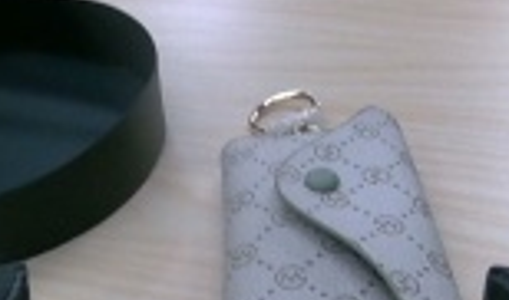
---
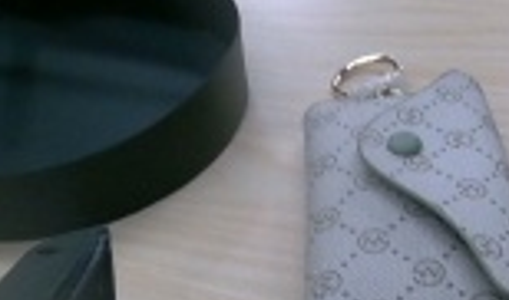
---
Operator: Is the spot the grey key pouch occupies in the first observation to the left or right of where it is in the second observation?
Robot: Left.
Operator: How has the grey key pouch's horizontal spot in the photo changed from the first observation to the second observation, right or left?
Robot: Right.
